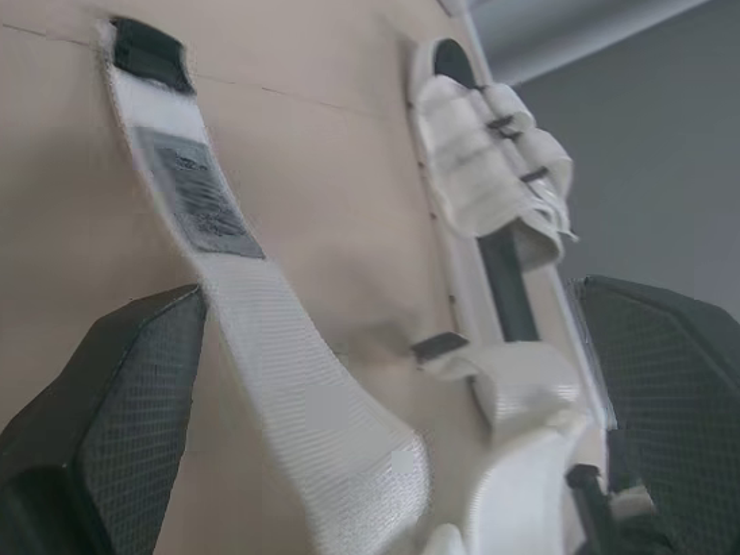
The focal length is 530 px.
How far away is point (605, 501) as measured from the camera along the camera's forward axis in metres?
0.23

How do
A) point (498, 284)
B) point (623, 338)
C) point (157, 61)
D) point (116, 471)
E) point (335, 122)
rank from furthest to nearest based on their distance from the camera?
point (498, 284) → point (335, 122) → point (157, 61) → point (623, 338) → point (116, 471)

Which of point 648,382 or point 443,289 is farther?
point 443,289

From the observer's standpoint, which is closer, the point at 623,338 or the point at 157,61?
the point at 623,338

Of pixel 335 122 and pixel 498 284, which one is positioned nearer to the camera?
pixel 335 122

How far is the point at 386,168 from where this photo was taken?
0.925 feet

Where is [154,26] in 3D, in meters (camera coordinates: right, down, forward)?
(-0.059, -0.068, 0.142)

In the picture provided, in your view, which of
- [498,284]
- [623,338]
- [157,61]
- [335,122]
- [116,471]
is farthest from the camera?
[498,284]

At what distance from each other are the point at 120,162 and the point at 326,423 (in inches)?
2.82

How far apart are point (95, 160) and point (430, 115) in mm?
252

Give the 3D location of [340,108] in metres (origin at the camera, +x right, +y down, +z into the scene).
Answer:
(-0.014, -0.079, 0.250)

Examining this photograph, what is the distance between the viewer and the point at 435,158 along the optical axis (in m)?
0.32

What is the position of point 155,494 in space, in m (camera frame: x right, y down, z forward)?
(-0.030, 0.030, 0.073)

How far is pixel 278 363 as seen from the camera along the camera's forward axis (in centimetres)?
10.5

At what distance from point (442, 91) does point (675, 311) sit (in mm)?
283

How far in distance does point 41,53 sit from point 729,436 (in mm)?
136

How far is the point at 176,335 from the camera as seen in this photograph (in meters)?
0.08

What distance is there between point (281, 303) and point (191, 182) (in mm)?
39

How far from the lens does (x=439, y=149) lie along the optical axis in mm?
324

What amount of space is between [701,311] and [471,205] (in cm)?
23.7

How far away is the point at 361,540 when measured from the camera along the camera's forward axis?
0.10m

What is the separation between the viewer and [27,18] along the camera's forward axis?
0.11 metres

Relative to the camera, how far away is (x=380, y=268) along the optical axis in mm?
227
